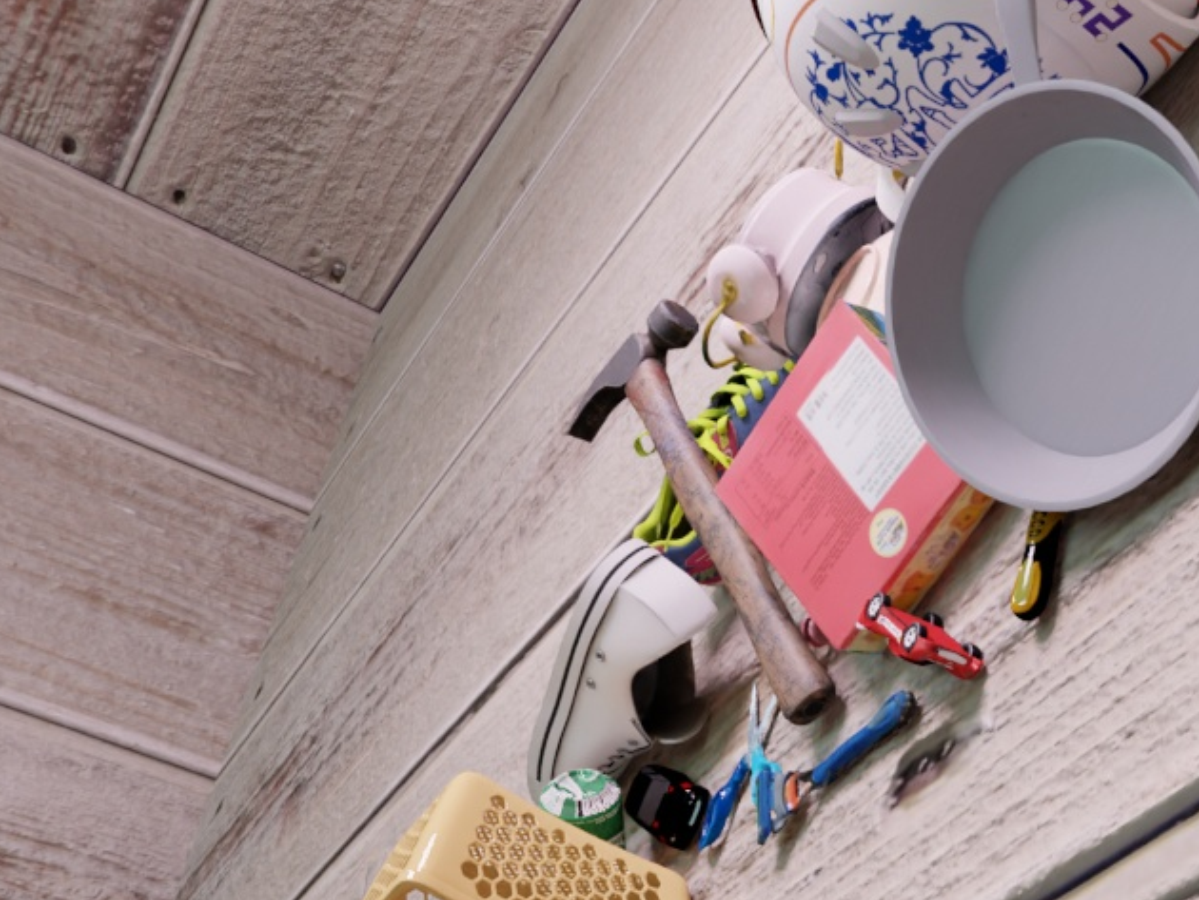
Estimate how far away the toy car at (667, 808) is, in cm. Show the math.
Edge pixels: (626, 790), (705, 821)
True size ~ 5.4 cm
Size in pixels = sqrt((705 - 626)**2 + (821 - 790)**2) = 85 px
Focal length ~ 1750 px
Distance = focal length * true size / size in pixels = 1750 * 5.4 / 85 = 111.2 cm
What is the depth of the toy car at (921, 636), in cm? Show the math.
Edge pixels: (862, 611), (986, 669)
True size ~ 7.1 cm
Size in pixels = sqrt((986 - 862)**2 + (669 - 611)**2) = 137 px
Distance = focal length * true size / size in pixels = 1750 * 7.1 / 137 = 90.7 cm
